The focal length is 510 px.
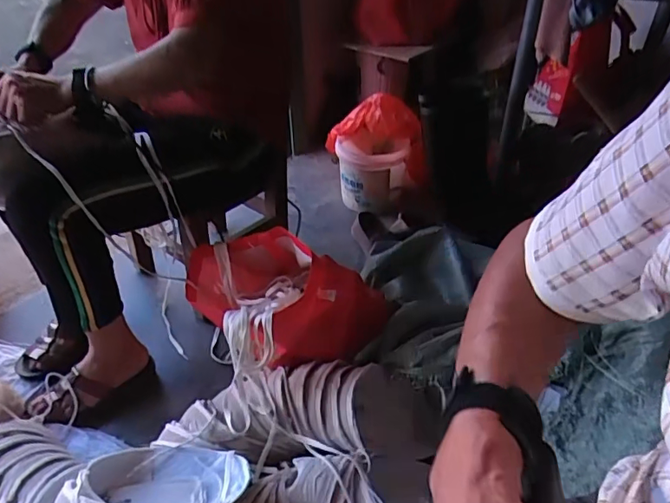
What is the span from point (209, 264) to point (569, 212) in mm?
779

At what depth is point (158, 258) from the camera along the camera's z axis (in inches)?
47.10

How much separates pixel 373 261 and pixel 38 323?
78.0cm

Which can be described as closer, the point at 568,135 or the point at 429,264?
the point at 429,264

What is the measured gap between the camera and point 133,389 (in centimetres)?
102.8

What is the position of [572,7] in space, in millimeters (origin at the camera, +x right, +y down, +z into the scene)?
(573, -589, 1230)

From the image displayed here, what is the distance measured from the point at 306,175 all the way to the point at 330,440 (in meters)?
1.10

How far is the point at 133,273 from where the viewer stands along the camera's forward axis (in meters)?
1.23

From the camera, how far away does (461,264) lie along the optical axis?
101.8 centimetres

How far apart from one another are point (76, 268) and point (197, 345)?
1.161 feet

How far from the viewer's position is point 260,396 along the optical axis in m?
0.81

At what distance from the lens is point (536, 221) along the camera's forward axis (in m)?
0.37

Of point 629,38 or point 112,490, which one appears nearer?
point 112,490

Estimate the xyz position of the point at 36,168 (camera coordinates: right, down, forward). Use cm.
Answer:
(-43.9, -12.2, 75.0)

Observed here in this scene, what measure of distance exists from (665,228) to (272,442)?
68.2 cm

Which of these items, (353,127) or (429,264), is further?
(353,127)

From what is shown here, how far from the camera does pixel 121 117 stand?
0.95m

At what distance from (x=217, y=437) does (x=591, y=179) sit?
2.187 ft

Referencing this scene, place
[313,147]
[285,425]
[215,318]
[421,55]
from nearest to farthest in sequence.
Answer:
[285,425] → [215,318] → [421,55] → [313,147]

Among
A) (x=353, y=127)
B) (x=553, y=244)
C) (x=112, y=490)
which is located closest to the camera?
(x=553, y=244)

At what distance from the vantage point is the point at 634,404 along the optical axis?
0.72 meters

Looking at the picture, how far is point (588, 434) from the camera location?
753 millimetres

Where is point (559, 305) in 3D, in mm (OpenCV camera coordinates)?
(153, 37, 348)
